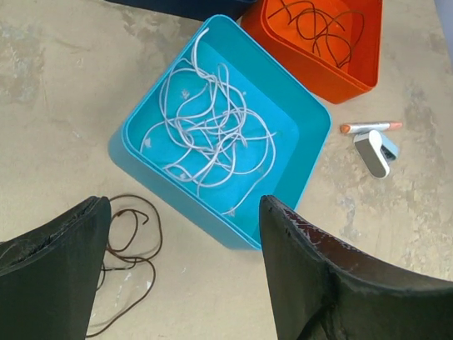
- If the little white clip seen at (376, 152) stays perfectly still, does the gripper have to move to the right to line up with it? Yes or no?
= Yes.
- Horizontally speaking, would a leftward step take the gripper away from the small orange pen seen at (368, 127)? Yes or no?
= Yes.
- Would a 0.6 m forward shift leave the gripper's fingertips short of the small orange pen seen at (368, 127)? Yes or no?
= No.
